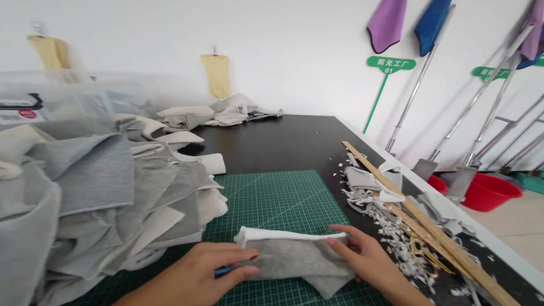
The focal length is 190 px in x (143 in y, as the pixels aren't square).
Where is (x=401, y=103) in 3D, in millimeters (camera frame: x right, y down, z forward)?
(887, -450, 1130)

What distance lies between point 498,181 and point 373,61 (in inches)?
63.67

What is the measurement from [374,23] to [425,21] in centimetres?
25.4

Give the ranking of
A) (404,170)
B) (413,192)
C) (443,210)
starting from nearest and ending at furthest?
(443,210), (413,192), (404,170)

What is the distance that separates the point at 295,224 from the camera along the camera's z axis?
40.4cm

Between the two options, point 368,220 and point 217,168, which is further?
point 217,168

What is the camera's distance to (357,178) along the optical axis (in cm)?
52.4

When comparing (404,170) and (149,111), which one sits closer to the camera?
(404,170)

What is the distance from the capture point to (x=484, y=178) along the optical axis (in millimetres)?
1308

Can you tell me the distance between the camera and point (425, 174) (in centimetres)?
129.6

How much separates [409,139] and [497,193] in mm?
969

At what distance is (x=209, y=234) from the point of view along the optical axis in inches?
15.53

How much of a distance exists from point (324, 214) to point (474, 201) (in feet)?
6.161

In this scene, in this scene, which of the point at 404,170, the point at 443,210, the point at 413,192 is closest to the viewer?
the point at 443,210

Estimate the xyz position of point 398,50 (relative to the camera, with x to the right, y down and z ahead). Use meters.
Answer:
(0.725, -0.782, 0.925)

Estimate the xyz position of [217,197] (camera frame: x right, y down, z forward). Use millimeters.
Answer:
(-105, 116, 400)

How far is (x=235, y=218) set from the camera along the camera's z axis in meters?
0.427

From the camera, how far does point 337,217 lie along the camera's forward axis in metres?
0.419

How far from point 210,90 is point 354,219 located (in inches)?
44.12

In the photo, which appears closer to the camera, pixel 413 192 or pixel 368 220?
pixel 368 220

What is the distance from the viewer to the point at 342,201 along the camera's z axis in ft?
1.526

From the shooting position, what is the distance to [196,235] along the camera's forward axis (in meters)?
0.353

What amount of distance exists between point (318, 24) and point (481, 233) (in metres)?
1.394
